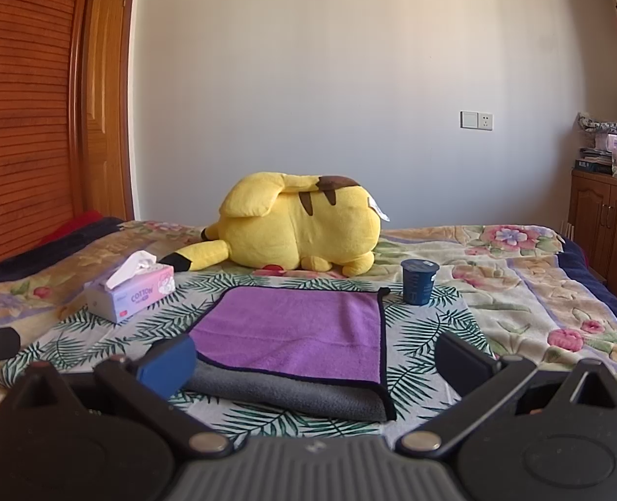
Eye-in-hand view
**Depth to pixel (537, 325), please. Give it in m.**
~0.534 metres.

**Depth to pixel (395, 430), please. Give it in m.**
~0.316 metres.

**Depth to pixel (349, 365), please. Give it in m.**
~0.427 metres.

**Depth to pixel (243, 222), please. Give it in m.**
~0.800 metres.

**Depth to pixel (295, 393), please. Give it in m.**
~0.351 metres.

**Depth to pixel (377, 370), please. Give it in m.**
~0.415 metres.

